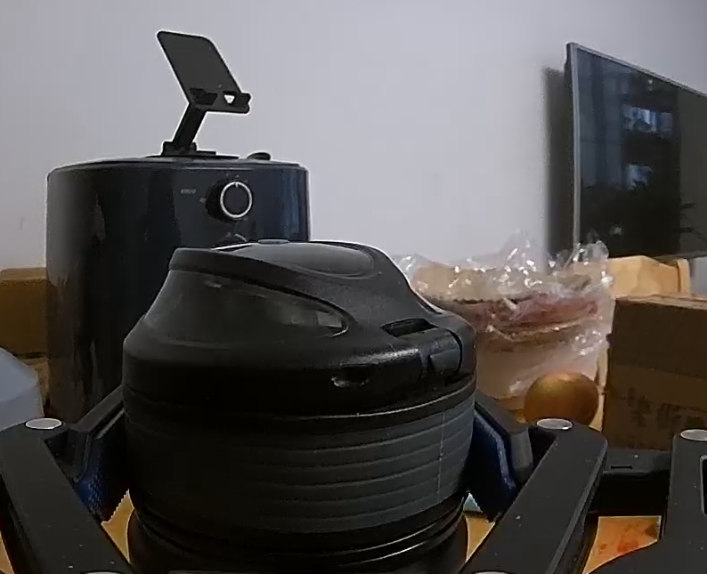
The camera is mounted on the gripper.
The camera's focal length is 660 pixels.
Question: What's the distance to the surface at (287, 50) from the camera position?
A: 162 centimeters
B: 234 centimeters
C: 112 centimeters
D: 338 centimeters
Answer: C

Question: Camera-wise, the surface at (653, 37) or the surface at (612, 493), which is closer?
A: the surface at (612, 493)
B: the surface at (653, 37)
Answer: A

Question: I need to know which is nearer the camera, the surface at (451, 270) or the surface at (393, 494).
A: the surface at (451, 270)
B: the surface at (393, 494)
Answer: B

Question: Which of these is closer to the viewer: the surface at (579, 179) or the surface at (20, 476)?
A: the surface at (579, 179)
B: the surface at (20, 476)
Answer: B

